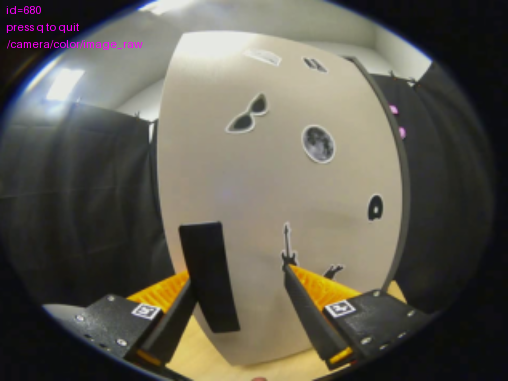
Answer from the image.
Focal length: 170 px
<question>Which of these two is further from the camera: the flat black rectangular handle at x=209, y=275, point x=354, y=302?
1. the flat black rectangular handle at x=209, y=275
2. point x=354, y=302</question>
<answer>1. the flat black rectangular handle at x=209, y=275</answer>
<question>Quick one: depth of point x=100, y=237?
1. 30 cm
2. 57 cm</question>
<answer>2. 57 cm</answer>
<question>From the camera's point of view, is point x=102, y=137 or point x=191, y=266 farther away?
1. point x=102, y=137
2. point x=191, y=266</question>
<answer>1. point x=102, y=137</answer>
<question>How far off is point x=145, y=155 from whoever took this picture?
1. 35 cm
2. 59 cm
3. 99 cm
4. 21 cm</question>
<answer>3. 99 cm</answer>
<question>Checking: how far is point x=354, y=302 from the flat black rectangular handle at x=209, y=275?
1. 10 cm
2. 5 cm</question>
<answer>1. 10 cm</answer>
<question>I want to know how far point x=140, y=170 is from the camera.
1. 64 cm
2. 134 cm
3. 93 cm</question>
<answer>3. 93 cm</answer>
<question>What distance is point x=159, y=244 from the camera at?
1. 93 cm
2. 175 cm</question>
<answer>1. 93 cm</answer>
